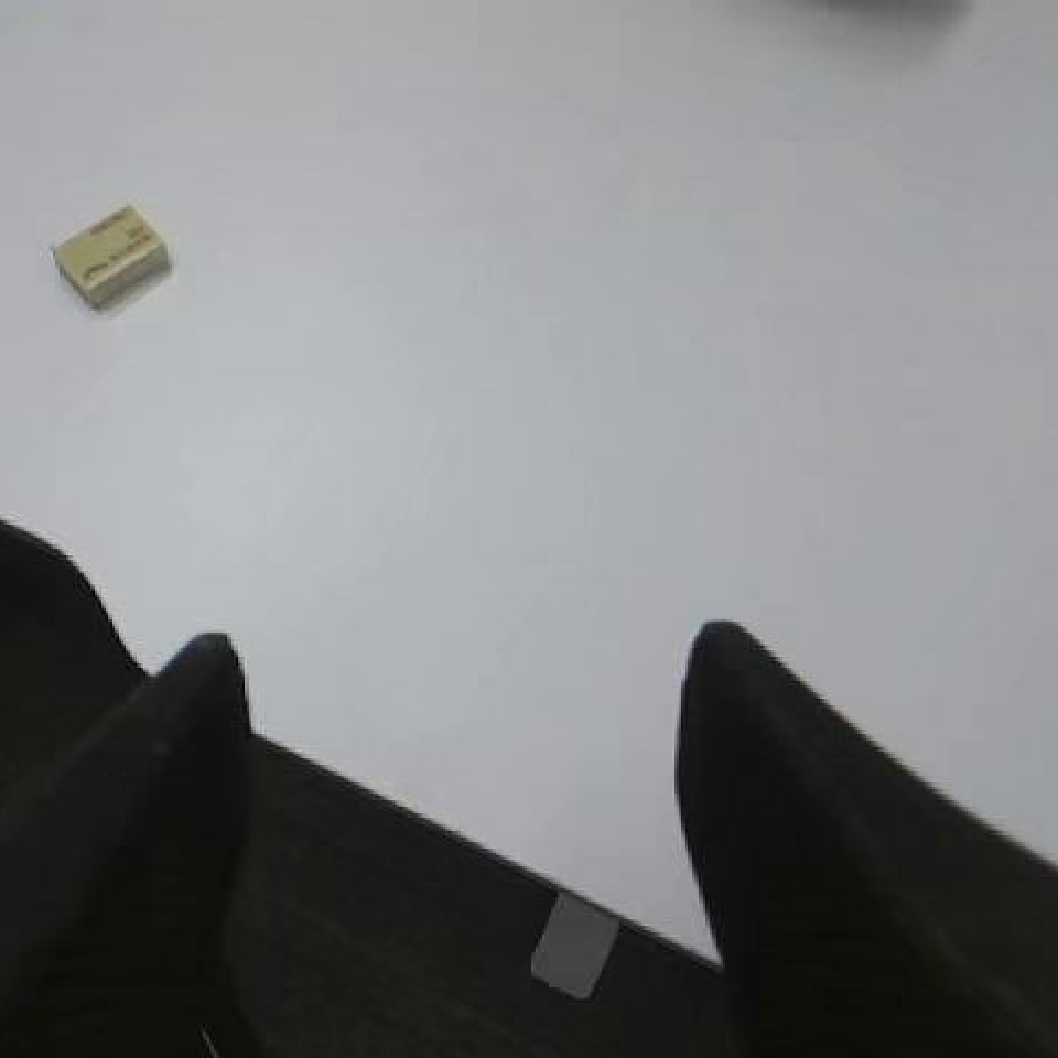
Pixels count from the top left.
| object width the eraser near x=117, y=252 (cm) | 3.1 |
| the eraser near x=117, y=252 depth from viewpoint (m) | 0.365 |
